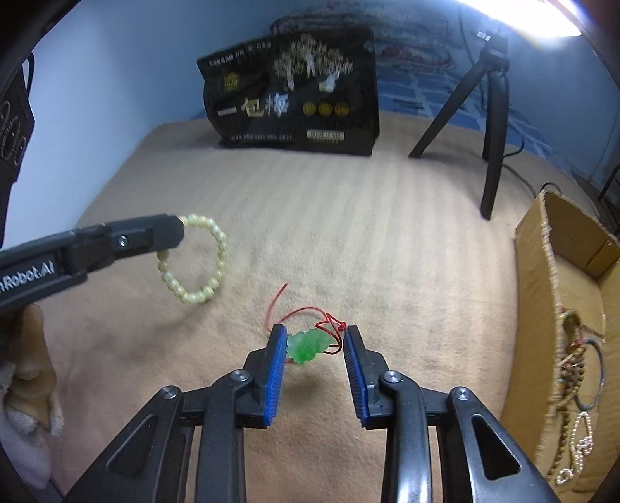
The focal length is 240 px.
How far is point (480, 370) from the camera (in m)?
0.123
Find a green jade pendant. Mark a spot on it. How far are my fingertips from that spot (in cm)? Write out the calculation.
Where the fingertips would meet: at (313, 334), depth ≈ 12.9 cm
Green jade pendant: at (304, 346), depth ≈ 12.1 cm
Ahead = object depth − fingertip depth = 12.1 − 12.9 = -0.8 cm
Right of the fingertips ≈ -0.5 cm
Down from the fingertips ≈ 0.4 cm
Straight-line distance = √(ahead² + right² + down²) = √((-0.8)² + (-0.5)² + 0.4²) = 1.0 cm
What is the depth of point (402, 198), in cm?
21.6
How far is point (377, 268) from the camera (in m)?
0.178
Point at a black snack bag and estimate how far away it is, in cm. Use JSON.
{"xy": [302, 89], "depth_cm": 22.5}
